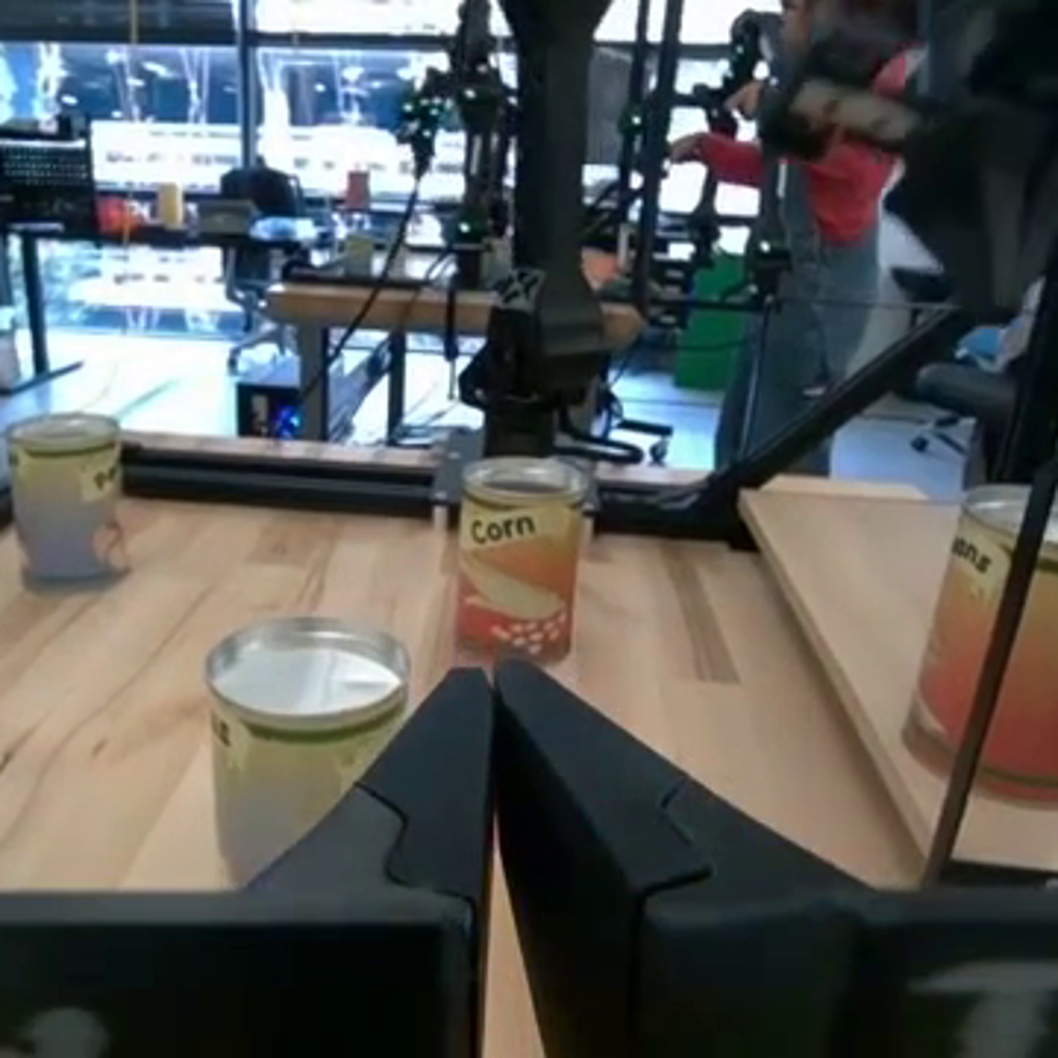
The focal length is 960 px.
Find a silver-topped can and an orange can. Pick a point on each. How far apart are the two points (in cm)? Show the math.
Silver-topped can: pixel (66, 445), depth ≈ 55.7 cm
Orange can: pixel (521, 509), depth ≈ 48.3 cm
Gap in the image plane ≈ 26.0 cm
Depth gap = 55.7 − 48.3 = 7.4 cm
Distance = √(gap in the image plane² + depth gap²) = √(26.0² + 7.4²) = 27.0 cm
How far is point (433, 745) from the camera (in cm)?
8.3
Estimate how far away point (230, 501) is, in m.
0.75
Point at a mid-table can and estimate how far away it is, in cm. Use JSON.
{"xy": [307, 677], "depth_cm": 30.9}
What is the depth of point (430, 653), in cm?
53.0
